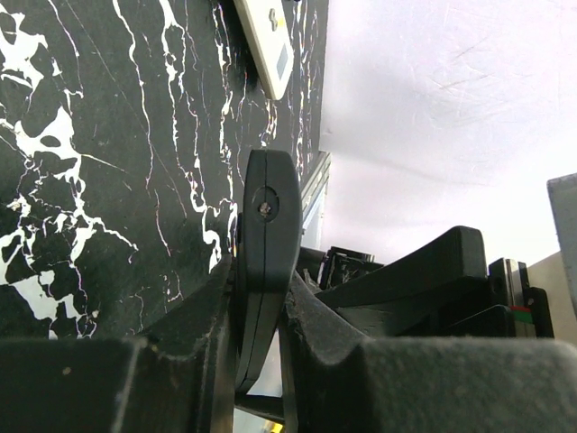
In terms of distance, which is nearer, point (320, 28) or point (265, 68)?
point (265, 68)

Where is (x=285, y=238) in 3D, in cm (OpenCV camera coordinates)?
(-0.1, 0.5, 8.9)

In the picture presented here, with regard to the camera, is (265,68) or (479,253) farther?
(265,68)

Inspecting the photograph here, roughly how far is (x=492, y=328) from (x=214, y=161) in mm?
223

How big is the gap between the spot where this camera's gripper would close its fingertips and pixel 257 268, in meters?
0.063

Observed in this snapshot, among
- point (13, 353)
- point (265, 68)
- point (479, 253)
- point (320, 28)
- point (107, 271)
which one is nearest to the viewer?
point (13, 353)

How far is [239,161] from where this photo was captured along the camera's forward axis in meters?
0.349

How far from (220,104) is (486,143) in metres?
0.512

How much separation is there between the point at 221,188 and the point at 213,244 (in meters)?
0.049

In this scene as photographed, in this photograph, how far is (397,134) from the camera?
26.99 inches

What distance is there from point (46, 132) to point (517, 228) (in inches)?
29.59

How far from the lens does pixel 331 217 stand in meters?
0.829

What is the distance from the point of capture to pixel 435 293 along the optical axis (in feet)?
0.503

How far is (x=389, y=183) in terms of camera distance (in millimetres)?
741

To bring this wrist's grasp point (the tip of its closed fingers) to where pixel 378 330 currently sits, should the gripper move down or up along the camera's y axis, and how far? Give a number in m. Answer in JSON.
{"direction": "down", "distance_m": 0.036}

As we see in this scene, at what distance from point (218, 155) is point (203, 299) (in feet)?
0.720

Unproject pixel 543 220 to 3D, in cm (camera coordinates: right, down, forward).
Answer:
(43.4, 0.7, 68.6)

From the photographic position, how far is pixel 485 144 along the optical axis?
646 mm

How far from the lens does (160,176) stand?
0.769ft

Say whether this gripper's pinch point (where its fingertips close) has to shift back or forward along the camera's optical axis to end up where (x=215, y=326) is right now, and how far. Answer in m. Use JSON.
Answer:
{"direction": "back", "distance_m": 0.066}

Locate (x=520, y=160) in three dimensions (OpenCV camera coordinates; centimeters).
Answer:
(37.0, -9.0, 64.2)

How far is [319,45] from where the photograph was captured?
54.0 cm

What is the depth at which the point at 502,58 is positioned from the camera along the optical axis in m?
0.574

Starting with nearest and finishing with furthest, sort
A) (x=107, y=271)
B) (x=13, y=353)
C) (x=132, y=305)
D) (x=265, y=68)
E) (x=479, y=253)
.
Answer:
(x=13, y=353)
(x=479, y=253)
(x=107, y=271)
(x=132, y=305)
(x=265, y=68)

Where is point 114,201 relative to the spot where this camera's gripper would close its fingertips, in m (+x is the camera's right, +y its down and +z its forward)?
(-0.079, -0.027, 0.049)

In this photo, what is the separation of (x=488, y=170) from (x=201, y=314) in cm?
68.4
